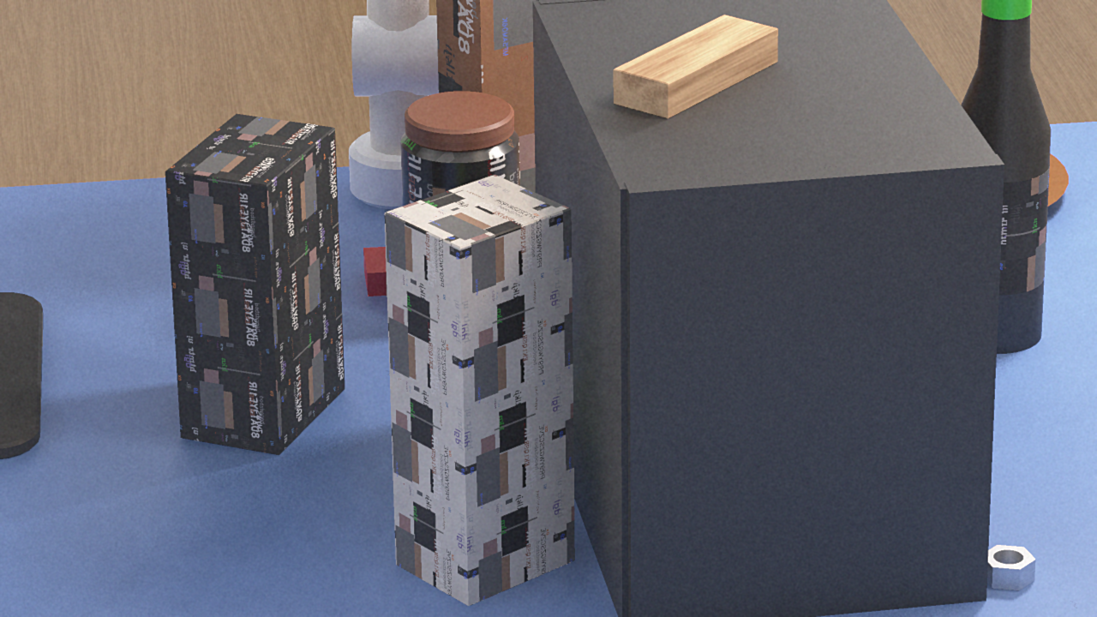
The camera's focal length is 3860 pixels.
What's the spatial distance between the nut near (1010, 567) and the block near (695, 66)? 0.32 m
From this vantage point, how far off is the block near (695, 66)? 2.07 m
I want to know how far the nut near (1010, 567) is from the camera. 2.10 m
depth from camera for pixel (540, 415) 2.09 m
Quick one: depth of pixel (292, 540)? 2.17 m
